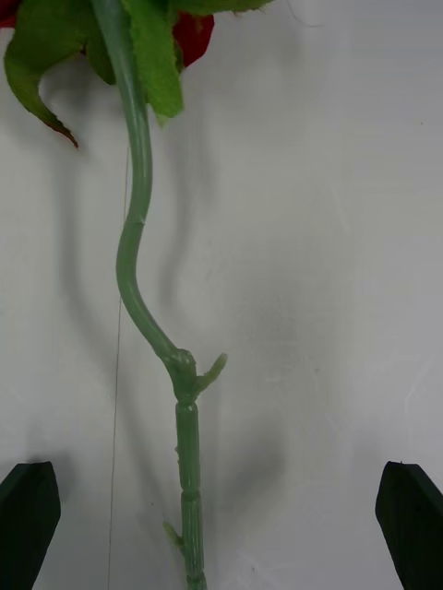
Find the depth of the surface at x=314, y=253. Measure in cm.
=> Approximately 12.9 cm.
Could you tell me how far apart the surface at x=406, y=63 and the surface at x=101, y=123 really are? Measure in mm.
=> Approximately 118 mm.
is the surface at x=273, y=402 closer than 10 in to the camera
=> Yes.
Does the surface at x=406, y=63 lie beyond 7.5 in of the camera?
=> No.
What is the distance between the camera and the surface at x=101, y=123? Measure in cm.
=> Approximately 10.3 cm.
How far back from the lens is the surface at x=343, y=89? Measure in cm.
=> Approximately 12.9 cm.
